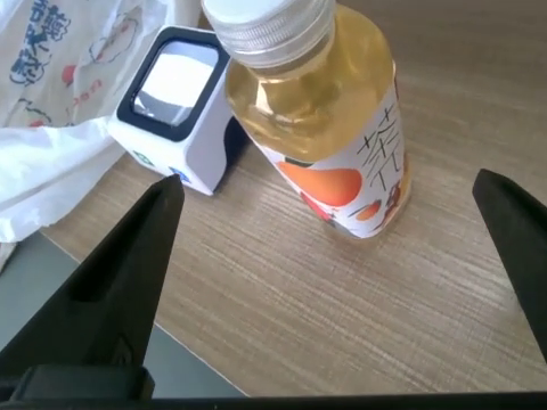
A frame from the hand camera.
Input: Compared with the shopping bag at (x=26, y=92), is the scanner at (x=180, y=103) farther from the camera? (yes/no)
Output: No
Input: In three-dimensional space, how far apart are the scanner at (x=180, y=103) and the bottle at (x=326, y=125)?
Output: About 18 cm
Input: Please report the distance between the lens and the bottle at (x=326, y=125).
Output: About 14 cm
